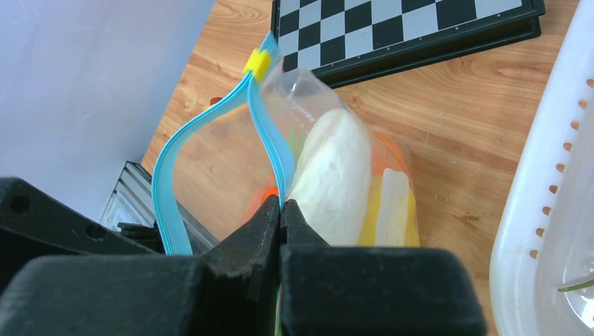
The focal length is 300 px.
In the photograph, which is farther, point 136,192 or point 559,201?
point 136,192

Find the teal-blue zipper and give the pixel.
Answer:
(277, 150)

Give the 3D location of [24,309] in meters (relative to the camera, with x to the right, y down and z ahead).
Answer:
(-0.027, 0.015, 0.030)

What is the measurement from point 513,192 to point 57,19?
0.673 meters

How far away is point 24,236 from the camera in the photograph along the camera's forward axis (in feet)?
0.411

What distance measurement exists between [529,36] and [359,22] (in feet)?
0.586

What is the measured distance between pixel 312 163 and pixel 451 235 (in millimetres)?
201

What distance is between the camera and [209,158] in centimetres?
53.3

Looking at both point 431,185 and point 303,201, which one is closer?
point 303,201

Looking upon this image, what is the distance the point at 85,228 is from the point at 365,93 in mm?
337

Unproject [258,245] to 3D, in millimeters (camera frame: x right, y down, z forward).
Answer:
(-10, 22, 85)

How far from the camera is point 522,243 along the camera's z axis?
154mm

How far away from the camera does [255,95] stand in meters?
0.153

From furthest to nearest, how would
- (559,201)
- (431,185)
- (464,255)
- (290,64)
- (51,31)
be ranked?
1. (51,31)
2. (290,64)
3. (431,185)
4. (464,255)
5. (559,201)

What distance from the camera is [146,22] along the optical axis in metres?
0.596

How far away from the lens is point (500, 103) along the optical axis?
303 mm

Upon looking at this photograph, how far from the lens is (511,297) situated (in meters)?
0.153

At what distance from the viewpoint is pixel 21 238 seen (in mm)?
125
